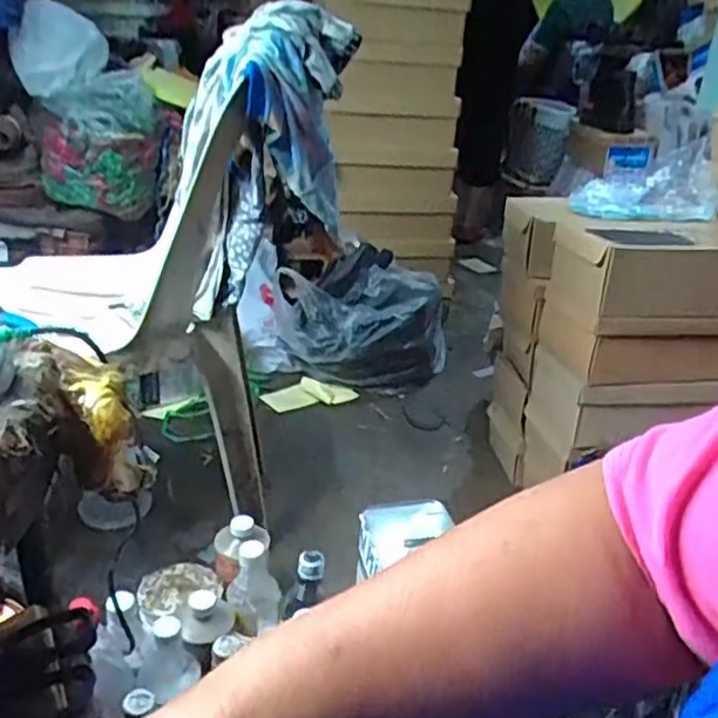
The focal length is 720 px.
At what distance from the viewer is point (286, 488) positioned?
1355 mm

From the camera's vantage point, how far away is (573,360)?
1.046 metres

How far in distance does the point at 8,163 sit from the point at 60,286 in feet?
2.238

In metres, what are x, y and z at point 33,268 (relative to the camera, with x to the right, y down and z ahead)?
(-0.493, -0.138, 1.092)

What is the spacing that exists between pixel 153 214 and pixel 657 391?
121.0 cm

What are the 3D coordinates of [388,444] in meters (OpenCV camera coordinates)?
(0.060, 0.170, 1.443)

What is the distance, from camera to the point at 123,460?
51.3 centimetres

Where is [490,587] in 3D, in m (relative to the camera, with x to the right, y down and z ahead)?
(0.051, 0.089, 0.280)

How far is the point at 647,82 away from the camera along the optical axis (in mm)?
2260

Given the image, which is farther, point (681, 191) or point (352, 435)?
point (352, 435)

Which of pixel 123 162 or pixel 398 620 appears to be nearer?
pixel 398 620

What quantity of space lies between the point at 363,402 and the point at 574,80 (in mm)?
1691

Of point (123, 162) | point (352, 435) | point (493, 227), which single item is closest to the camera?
point (352, 435)

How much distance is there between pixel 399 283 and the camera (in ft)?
5.345

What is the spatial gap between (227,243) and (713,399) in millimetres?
760

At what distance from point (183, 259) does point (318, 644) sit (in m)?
0.653

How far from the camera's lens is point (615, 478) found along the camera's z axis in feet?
0.975

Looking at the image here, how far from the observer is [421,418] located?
1.539 metres

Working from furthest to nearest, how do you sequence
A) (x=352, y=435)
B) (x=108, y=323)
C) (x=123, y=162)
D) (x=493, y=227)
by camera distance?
(x=493, y=227)
(x=123, y=162)
(x=352, y=435)
(x=108, y=323)

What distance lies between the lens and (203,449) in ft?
4.446

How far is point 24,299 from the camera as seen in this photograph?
1062 mm

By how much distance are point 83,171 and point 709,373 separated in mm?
1316

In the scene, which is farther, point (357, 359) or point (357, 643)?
point (357, 359)
